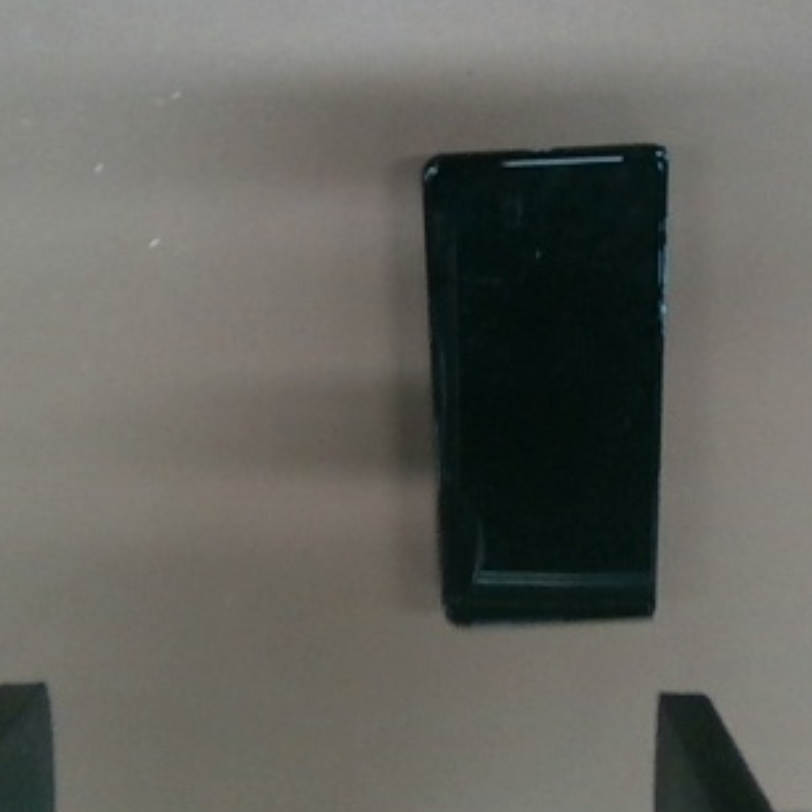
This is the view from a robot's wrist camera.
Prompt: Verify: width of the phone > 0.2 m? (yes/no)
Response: no

